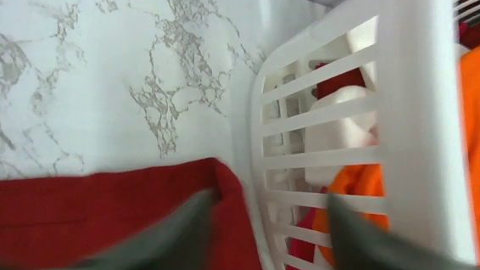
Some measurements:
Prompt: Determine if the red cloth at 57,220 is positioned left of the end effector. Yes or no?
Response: yes

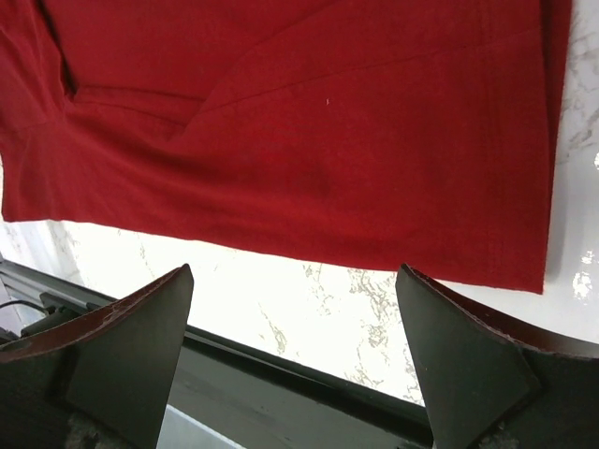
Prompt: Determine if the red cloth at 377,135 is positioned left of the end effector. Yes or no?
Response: no

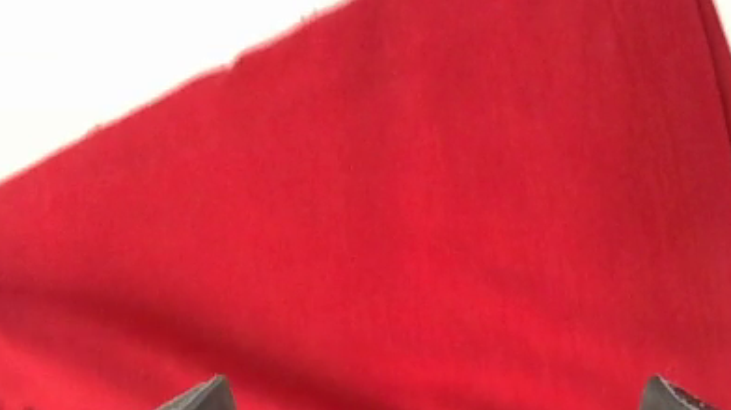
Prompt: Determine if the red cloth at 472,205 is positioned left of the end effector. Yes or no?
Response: no

